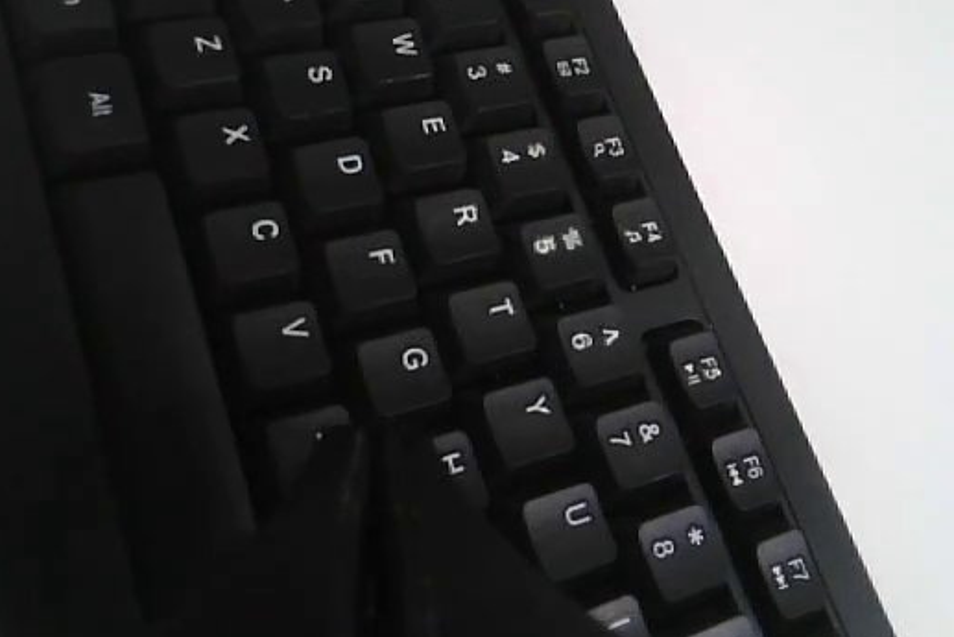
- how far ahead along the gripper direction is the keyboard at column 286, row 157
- Around 62 mm.
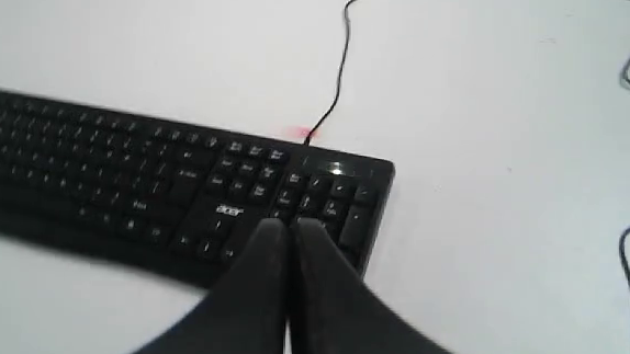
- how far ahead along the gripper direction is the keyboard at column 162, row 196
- Around 297 mm.
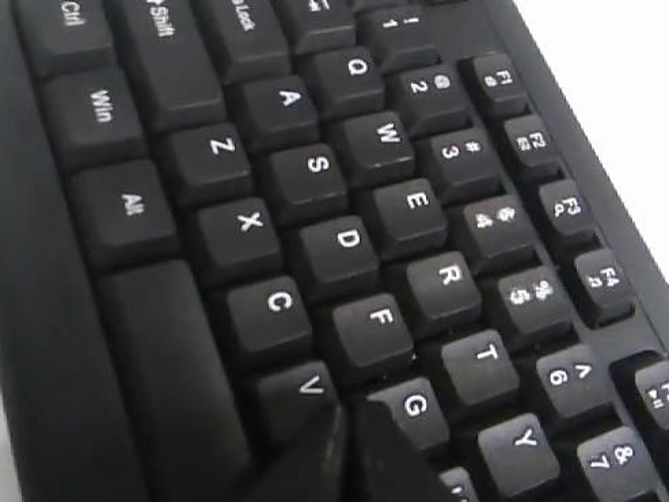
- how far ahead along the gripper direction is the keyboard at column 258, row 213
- Around 39 mm.
